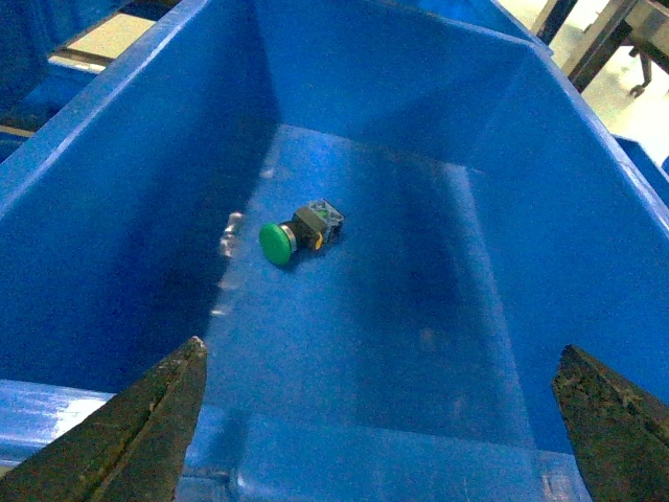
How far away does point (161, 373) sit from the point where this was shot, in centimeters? Estimated at 8.2 cm.
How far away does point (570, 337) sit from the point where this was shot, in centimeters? Roughly 31.0 cm.
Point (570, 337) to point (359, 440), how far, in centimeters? Close to 25.0 cm.
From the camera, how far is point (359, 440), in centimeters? Somewhere near 12.3 cm.
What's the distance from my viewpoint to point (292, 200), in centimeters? It's roughly 44.7 cm from the lens.
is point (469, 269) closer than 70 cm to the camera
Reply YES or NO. YES
